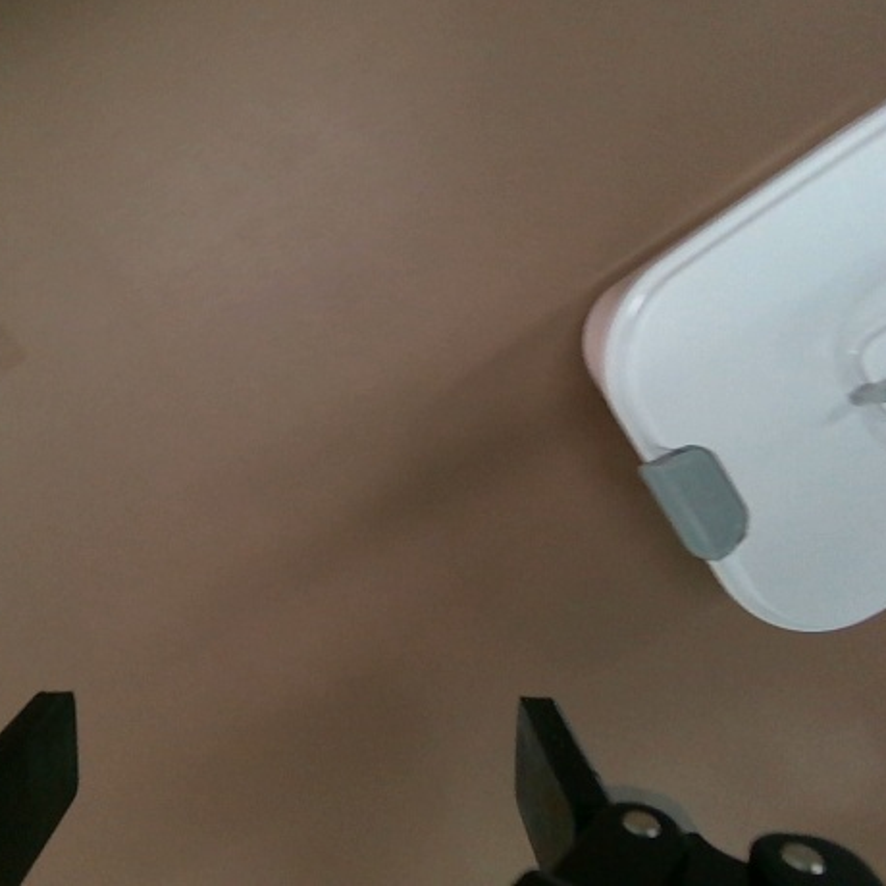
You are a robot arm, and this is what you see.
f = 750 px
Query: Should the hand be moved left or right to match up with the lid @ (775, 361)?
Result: right
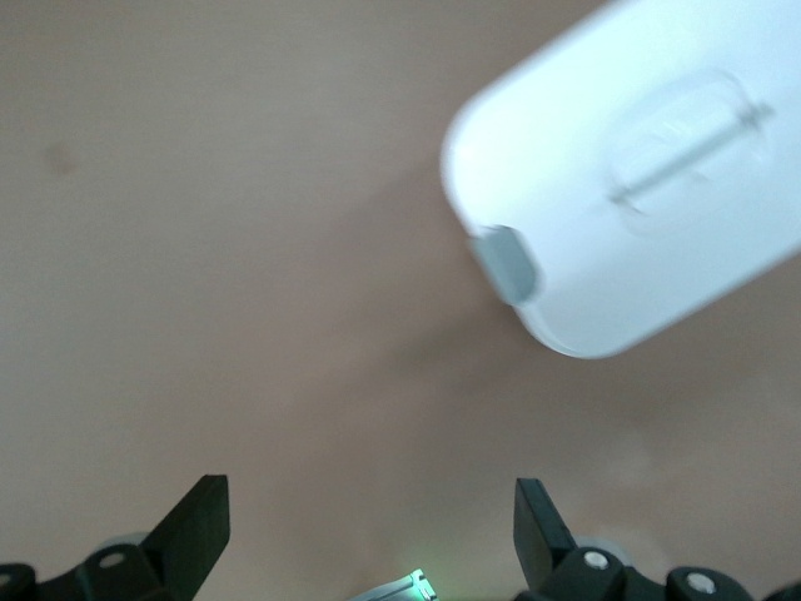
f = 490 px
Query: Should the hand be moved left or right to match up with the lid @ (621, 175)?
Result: right
